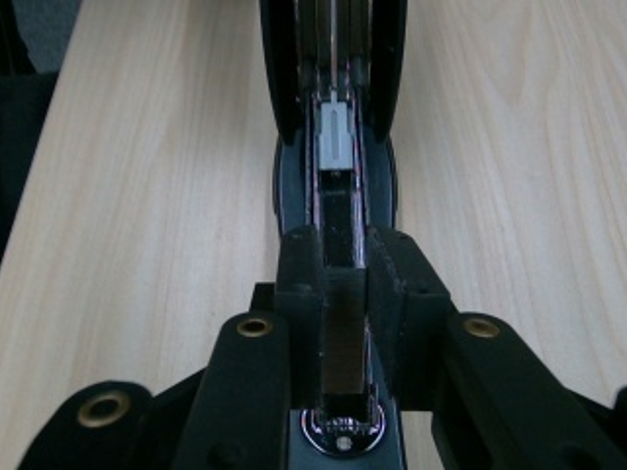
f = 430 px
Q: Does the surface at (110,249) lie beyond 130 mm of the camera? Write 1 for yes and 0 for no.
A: 1
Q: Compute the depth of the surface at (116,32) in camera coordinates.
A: about 242 mm
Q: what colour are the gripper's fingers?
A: the gripper's fingers are black.
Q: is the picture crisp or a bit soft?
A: a bit soft and grainy
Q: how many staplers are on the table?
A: there's one stapler.
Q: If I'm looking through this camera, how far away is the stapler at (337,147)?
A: about 154 mm
